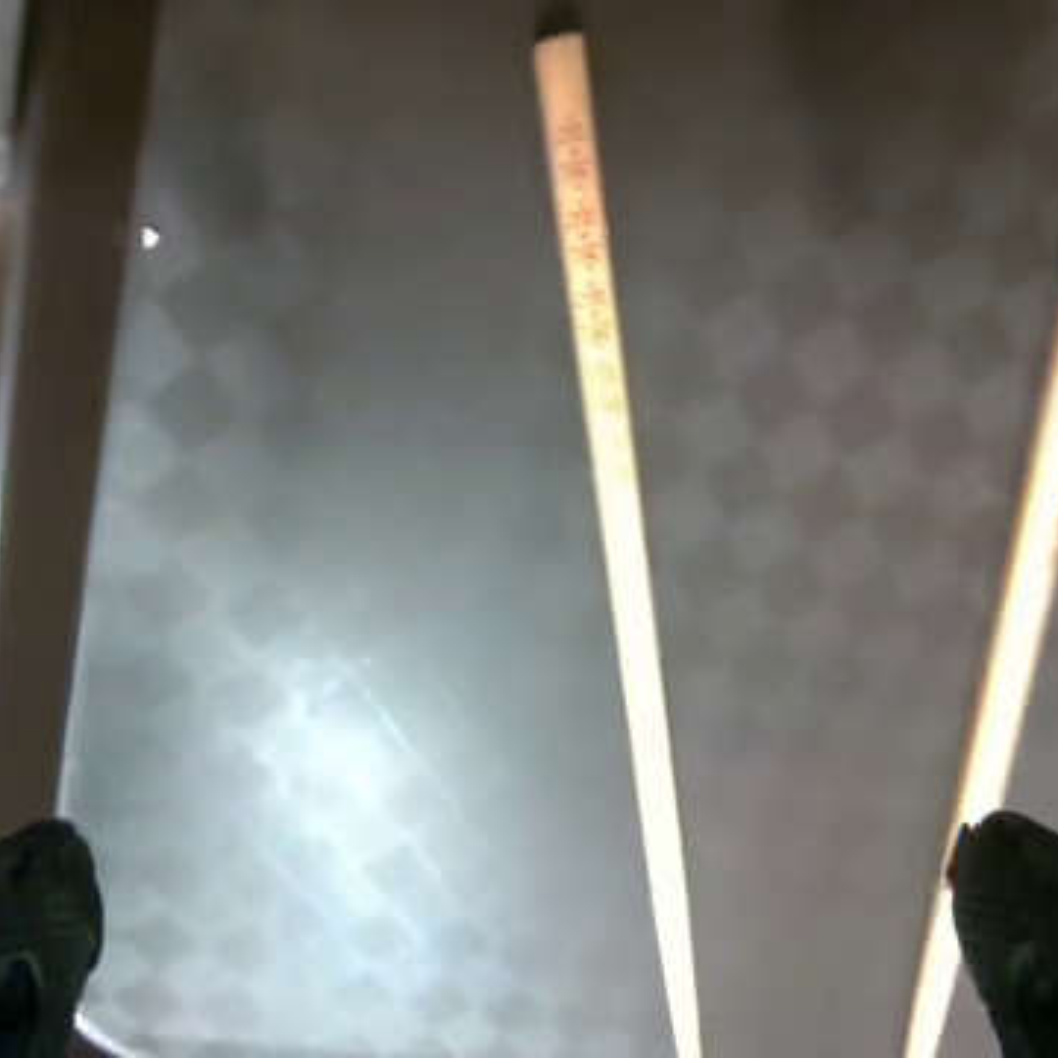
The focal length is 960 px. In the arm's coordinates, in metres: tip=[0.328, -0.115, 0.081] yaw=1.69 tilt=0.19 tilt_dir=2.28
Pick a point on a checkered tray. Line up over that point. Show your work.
Checkered tray: at (307, 530)
Spot straight below the gripper: (441, 551)
Offset right in the image: about -0.025 m
Offset up in the image: about 0.005 m
Image right, in the arm's axes = (cos(yaw), sin(yaw)) = (cos(1.69), sin(1.69)) = (-0.119, 0.993)
Image up, in the arm's axes = (-sin(yaw), cos(yaw)) = (-0.993, -0.119)
Move = offset right * image right + offset up * image up = -0.025 * (-0.119, 0.993) + 0.005 * (-0.993, -0.119) = (-0.002, -0.025) m
New position = tip + move = (0.328, -0.115) + (-0.002, -0.025) = (0.326, -0.140) m
Distance to move = sqrt((-0.002)^2 + (-0.025)^2) = 0.025 m
Lined up before moving (within 0.02 m)? 0.025 >= 0.02, so no
